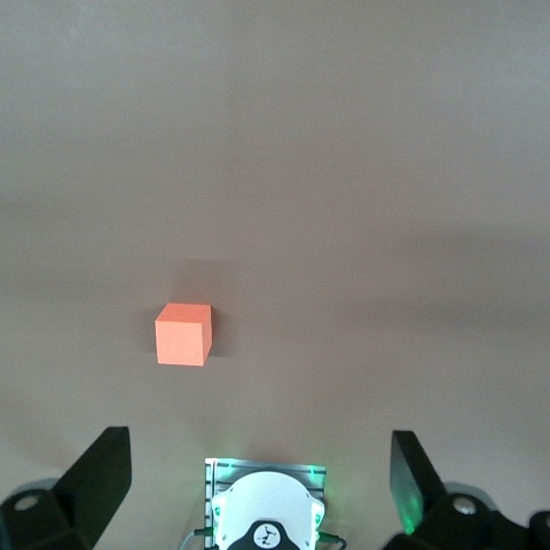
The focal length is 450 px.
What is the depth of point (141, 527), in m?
0.77
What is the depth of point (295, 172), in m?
0.55
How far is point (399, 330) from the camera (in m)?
0.63
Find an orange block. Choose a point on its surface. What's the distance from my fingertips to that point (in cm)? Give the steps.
Where the fingertips would meet: at (264, 438), depth ≈ 16.4 cm
Orange block: at (182, 335), depth ≈ 56.9 cm
Ahead = object depth - fingertip depth = 56.9 - 16.4 = 40.5 cm
Right of the fingertips ≈ -13.2 cm
Down from the fingertips ≈ 1.5 cm
Straight-line distance = sqrt(ahead^2 + right^2 + down^2) = sqrt(40.5^2 + (-13.2)^2 + 1.5^2) = 42.6 cm
